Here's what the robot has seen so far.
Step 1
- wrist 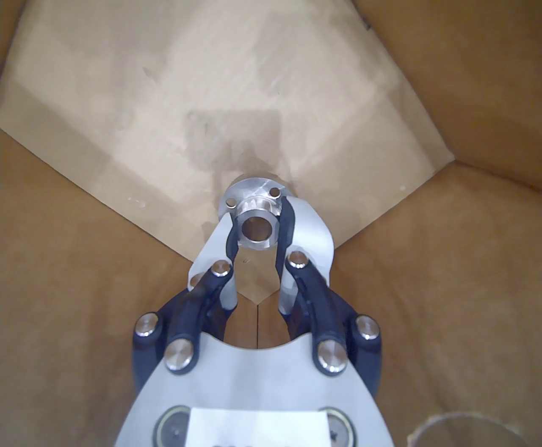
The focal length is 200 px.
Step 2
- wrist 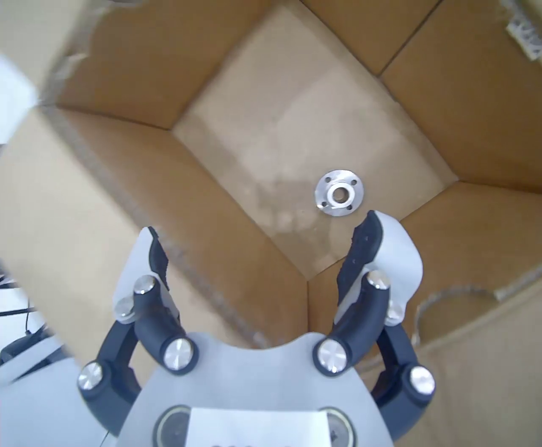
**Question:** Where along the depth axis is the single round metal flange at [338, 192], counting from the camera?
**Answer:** Roughly 9.7 inches

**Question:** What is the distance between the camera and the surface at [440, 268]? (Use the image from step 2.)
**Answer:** Roughly 5.8 inches

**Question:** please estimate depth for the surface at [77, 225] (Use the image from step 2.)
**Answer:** Roughly 5.4 inches

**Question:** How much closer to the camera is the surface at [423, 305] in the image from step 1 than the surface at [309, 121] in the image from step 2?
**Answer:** 5.1 inches

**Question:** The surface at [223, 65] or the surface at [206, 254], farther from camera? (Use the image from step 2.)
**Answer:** The surface at [223, 65]

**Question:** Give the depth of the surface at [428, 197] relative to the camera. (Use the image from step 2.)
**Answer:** Roughly 8.8 inches

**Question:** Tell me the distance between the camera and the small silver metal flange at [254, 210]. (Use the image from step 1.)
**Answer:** Roughly 4.9 inches

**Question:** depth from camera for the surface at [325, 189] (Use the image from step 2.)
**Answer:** Roughly 9.8 inches

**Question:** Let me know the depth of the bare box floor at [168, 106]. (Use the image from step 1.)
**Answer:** Roughly 5.2 inches

